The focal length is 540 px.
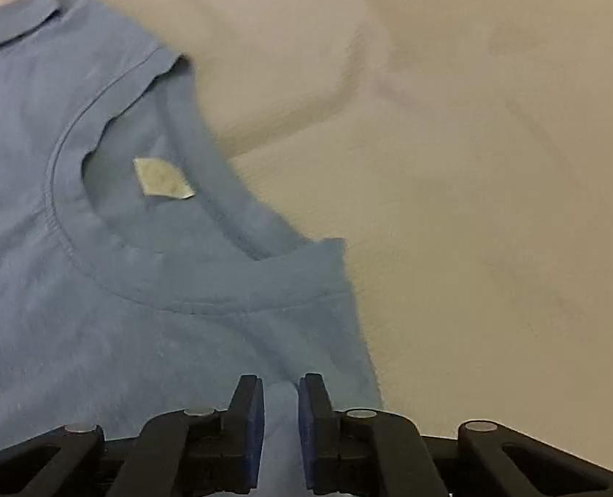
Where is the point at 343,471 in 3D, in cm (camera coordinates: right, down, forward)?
(0.7, 4.1, 9.2)

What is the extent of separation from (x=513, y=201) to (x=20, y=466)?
0.686 feet

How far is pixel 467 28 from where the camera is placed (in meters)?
0.297

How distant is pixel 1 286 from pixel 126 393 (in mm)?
76

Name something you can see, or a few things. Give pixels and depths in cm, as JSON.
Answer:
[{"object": "white bed", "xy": [502, 62], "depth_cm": 27.9}]

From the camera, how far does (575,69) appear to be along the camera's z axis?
0.918 ft

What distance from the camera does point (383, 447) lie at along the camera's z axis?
0.280 feet

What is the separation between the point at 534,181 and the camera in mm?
228

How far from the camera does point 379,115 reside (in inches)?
9.84

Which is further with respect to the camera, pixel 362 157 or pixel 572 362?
pixel 362 157

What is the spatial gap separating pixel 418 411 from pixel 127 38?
0.831 feet

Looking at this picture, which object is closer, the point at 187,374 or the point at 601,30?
the point at 187,374

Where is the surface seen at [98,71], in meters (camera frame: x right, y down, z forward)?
(-0.113, -0.098, 0.267)

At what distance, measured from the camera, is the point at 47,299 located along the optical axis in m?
0.188

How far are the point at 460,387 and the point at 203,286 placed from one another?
96 millimetres

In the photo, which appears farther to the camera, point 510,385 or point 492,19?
point 492,19

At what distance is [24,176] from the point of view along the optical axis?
22.6cm

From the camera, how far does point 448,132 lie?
0.244 metres
